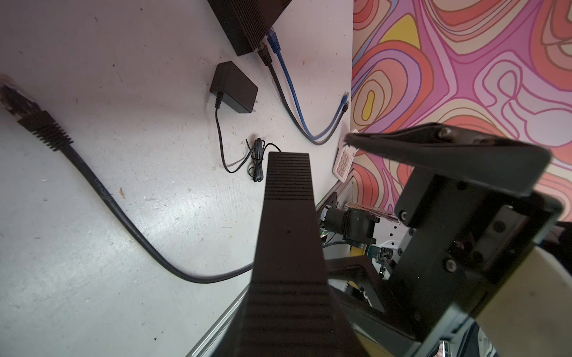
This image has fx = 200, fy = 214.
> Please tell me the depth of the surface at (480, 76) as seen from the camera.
52.8 cm
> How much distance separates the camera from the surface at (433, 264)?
12.6 cm
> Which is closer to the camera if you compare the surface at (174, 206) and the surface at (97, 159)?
the surface at (97, 159)
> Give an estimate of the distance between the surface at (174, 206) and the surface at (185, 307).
12.2 cm
